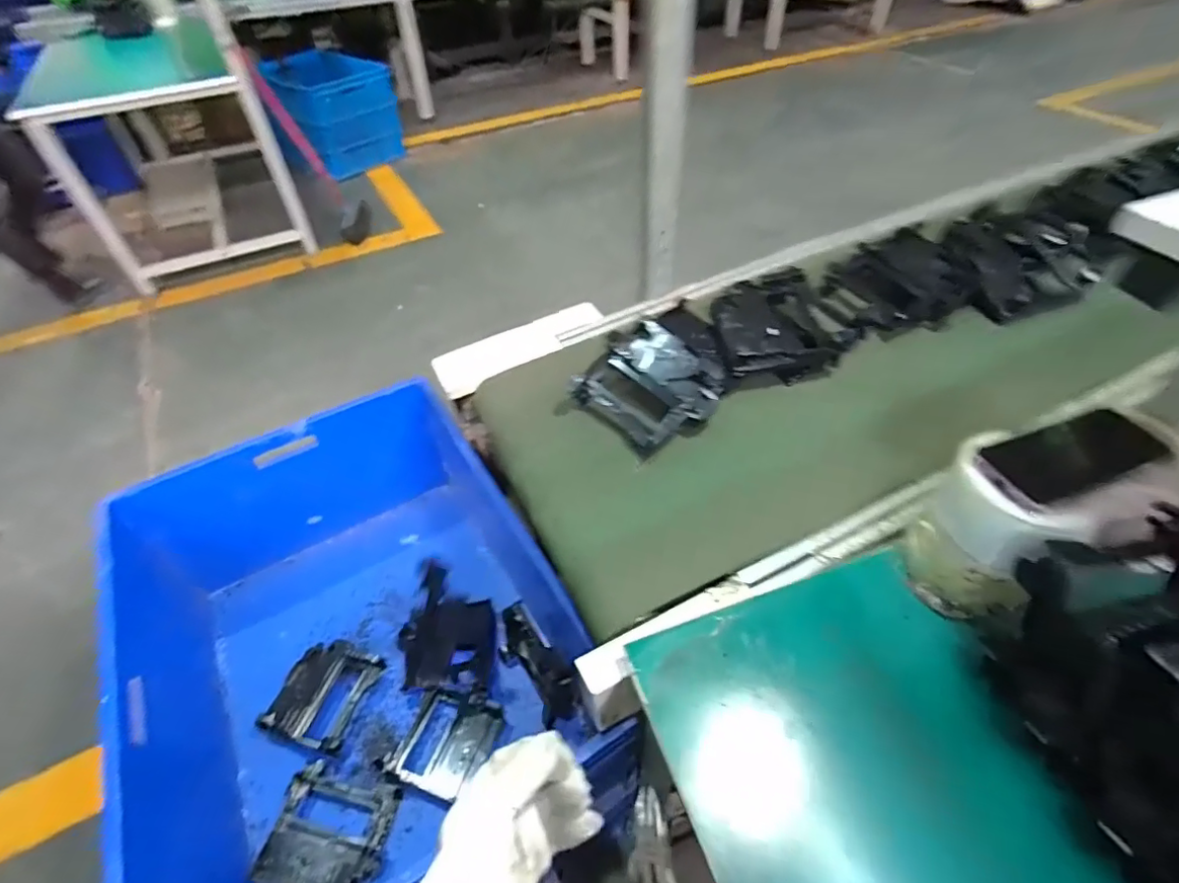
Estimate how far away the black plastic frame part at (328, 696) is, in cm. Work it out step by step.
Opposite edges: (349, 641), (290, 743)
Actual size: about 22.1 cm
Size in pixels = sqrt((349 - 290)^2 + (743 - 641)^2) = 118 px
Focal length: about 570 px
Distance from the camera = focal length * actual size / size in pixels = 570 * 22.1 / 118 = 106.8 cm
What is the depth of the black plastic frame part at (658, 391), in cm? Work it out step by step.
Opposite edges: (705, 321), (615, 430)
Actual size: about 20.9 cm
Size in pixels = sqrt((705 - 615)^2 + (430 - 321)^2) = 141 px
Distance from the camera = focal length * actual size / size in pixels = 570 * 20.9 / 141 = 84.5 cm
